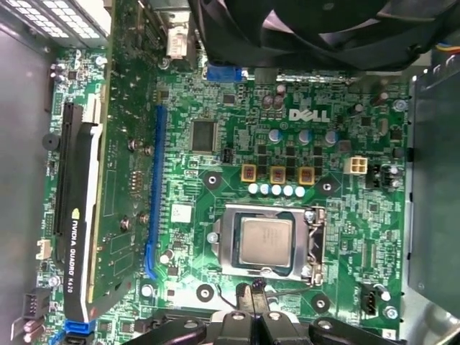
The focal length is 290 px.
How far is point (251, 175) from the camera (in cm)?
18.2
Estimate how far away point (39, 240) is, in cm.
19.5
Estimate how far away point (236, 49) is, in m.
0.129
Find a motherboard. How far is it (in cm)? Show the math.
Position in the image: (226, 182)
Opposite edges: (47, 170), (404, 185)
Size in the image = √((404 - 47)² + (185 - 170)²) = 357 px
True size ≈ 24.2 cm
Distance from the camera = focal length · true size / size in the image = 290 · 24.2 / 357 = 19.7 cm
